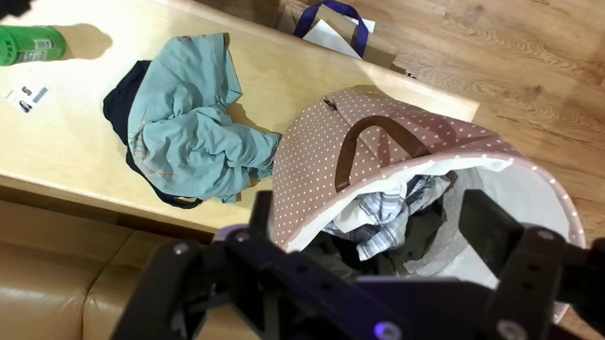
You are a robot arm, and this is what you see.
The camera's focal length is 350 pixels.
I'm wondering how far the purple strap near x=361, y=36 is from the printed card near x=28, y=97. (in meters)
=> Looks like 0.801 meters.
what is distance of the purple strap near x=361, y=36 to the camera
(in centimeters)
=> It's roughly 94.4 centimeters from the lens.
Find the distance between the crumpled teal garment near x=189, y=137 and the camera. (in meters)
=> Somewhere near 0.693 meters.
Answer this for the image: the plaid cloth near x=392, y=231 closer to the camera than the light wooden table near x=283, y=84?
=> Yep
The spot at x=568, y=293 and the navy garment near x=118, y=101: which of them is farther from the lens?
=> The navy garment near x=118, y=101, I'd say.
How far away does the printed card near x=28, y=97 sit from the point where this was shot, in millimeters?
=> Around 745 millimeters.
